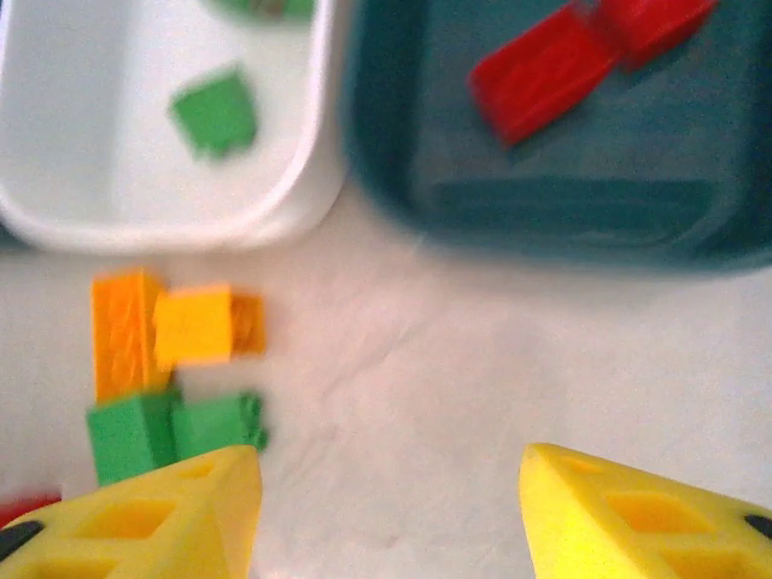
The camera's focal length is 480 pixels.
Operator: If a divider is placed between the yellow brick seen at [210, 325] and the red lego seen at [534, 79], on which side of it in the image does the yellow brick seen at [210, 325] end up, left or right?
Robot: left
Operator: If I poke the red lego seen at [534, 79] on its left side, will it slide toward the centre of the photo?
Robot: no
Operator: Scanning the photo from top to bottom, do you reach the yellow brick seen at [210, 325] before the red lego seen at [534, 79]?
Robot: no
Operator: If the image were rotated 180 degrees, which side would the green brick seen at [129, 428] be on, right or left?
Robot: right
